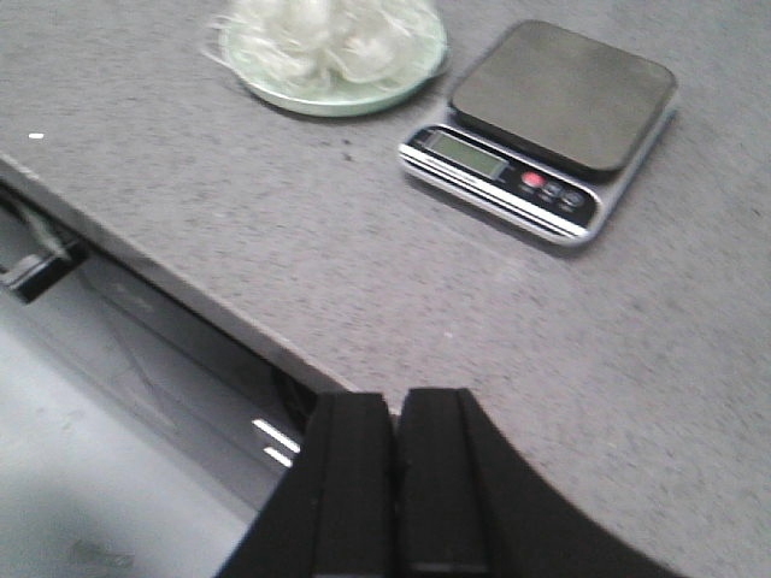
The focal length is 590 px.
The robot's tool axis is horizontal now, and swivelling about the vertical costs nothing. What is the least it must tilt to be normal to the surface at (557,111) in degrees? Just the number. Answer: 89
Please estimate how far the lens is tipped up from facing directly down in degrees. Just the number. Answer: 35
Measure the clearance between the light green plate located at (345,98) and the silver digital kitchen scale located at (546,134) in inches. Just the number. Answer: 1.2
